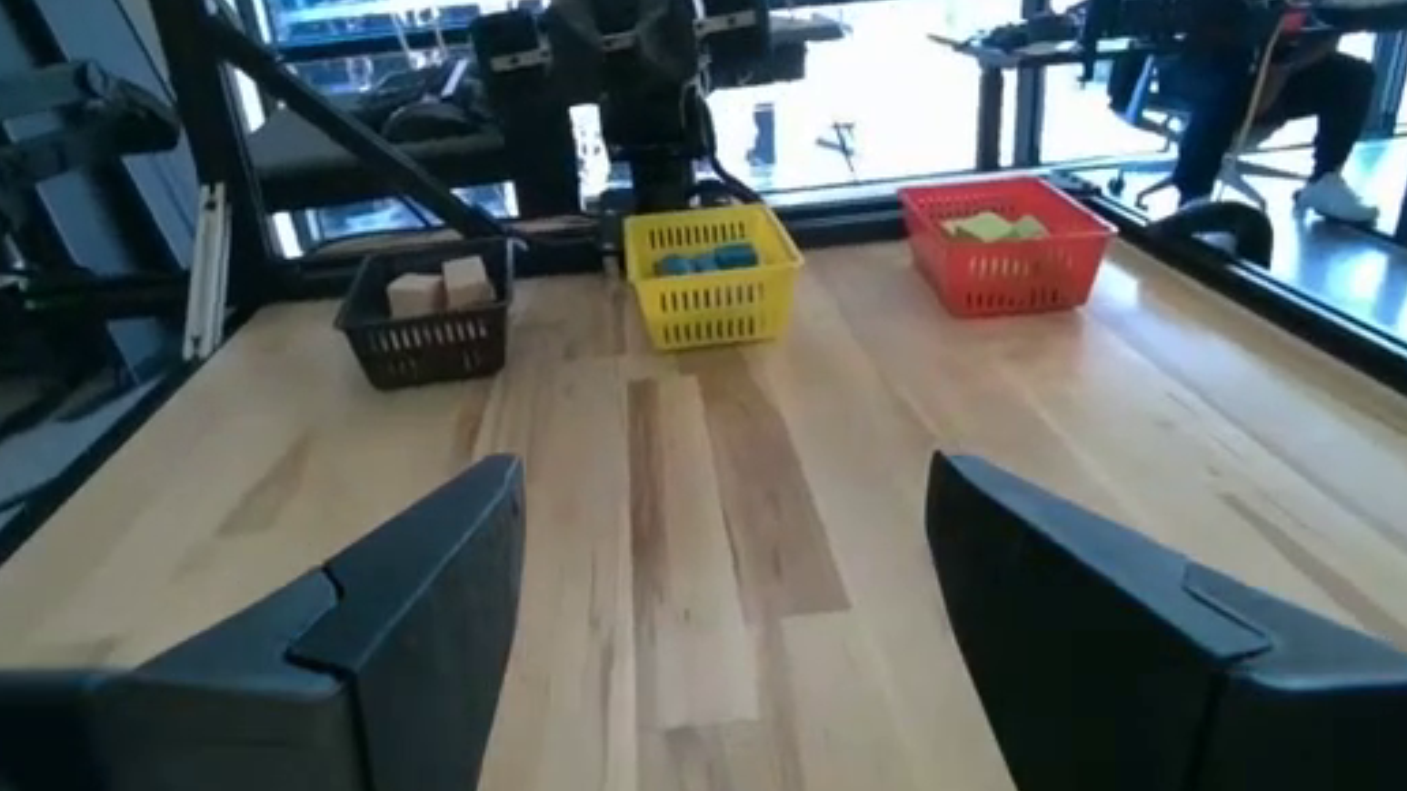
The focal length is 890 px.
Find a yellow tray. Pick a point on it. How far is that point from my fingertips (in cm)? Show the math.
Where the fingertips would meet: at (739, 487), depth ≈ 10.9 cm
Yellow tray: at (729, 306), depth ≈ 58.6 cm
Ahead = object depth - fingertip depth = 58.6 - 10.9 = 47.7 cm
Right of the fingertips ≈ 4.0 cm
Down from the fingertips ≈ -3.8 cm
Distance = √(ahead² + right² + down²) = √(47.7² + 4.0² + (-3.8)²) = 48.0 cm
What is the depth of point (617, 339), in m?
0.634
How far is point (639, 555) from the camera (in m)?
0.408
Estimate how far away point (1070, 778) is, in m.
0.077
